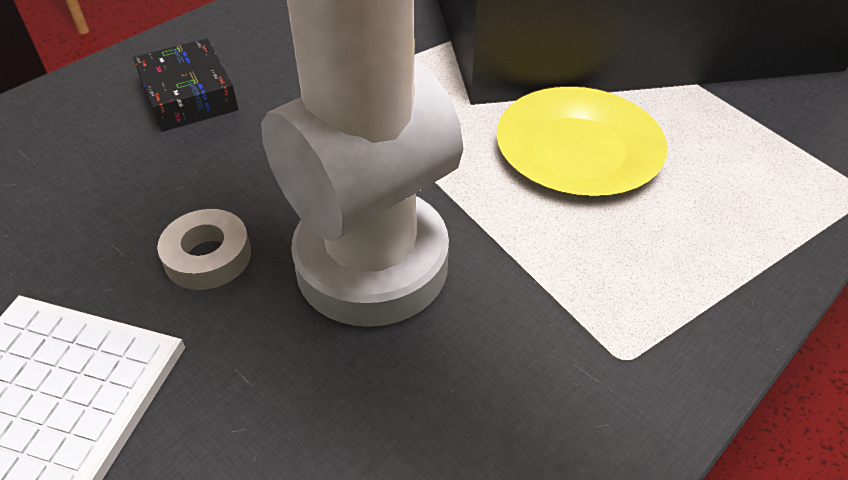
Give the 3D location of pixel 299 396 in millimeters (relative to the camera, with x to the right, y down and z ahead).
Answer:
(-81, 102, 466)

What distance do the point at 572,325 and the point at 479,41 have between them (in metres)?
0.268

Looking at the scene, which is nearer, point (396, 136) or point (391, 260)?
point (396, 136)

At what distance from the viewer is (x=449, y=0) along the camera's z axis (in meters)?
0.726

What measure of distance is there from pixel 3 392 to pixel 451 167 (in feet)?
1.043

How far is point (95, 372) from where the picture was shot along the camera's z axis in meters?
0.458

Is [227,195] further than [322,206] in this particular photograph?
Yes

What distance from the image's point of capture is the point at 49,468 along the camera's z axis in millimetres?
415

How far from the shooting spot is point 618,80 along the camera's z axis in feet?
2.220

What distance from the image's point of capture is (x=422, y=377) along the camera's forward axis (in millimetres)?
475

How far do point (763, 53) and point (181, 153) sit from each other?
549 mm

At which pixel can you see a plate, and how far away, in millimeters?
[582, 141], 630 millimeters

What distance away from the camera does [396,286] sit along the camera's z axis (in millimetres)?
483

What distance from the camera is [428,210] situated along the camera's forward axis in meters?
0.532

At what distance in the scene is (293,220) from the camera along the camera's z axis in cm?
57.4

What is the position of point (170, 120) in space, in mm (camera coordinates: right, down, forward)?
(-229, -108, 645)

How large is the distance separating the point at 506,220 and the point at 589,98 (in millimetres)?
169

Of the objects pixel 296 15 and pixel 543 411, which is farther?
pixel 543 411
